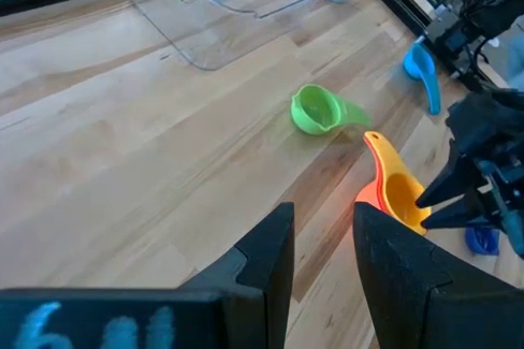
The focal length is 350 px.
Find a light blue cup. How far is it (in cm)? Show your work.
Position in the image: (419, 63)
Endpoints: (410, 50), (440, 103)
Apparent size = √((440 - 410)² + (103 - 50)²) = 61 px
Physical size ≈ 11.5 cm
Depth = focal length · physical size / apparent size = 350 · 11.5 / 61 = 66.0 cm
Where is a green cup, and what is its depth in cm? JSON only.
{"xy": [323, 112], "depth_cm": 47.2}
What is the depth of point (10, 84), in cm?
31.0
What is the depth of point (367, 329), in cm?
37.1
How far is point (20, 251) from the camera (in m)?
0.26
